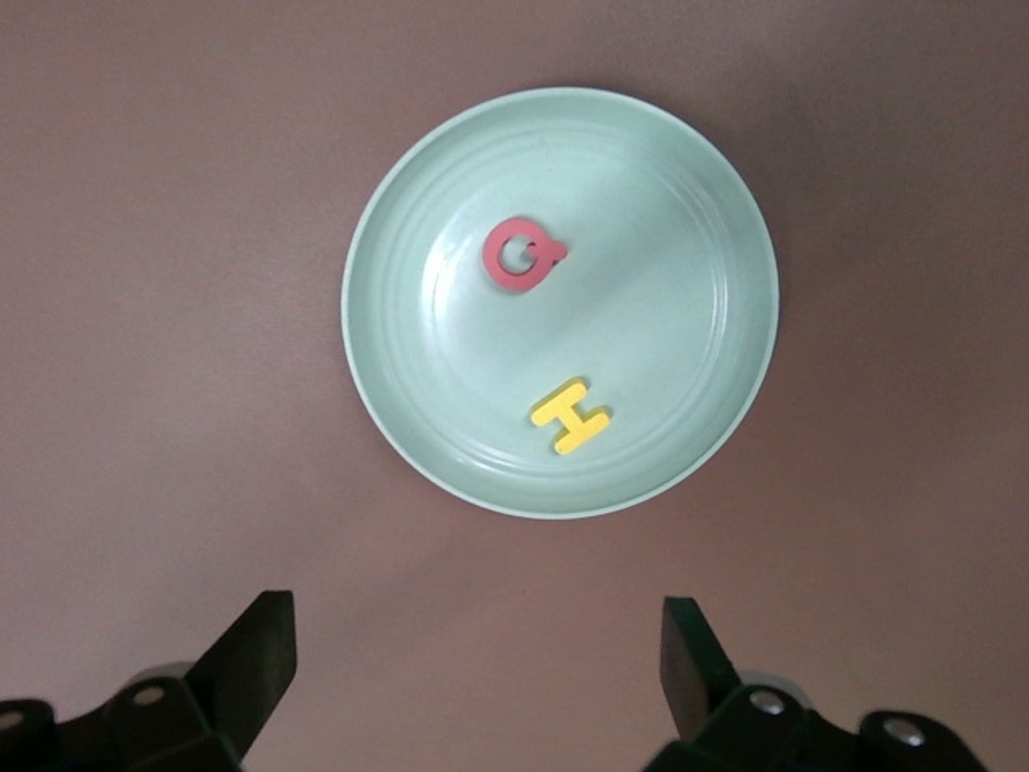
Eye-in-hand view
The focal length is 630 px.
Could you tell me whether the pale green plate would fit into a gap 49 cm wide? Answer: Yes.
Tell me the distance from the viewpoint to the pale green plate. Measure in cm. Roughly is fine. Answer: 28 cm.
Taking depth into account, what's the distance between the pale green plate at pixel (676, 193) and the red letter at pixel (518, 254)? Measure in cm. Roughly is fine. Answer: 8 cm.
